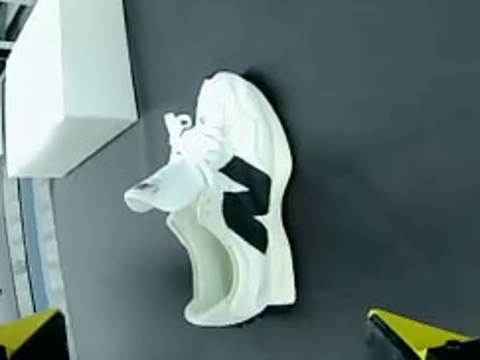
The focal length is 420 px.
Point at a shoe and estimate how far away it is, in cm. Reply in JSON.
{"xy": [220, 184], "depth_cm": 43.3}
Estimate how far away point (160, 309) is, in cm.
66.2
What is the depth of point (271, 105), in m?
0.485
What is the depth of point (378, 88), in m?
0.382
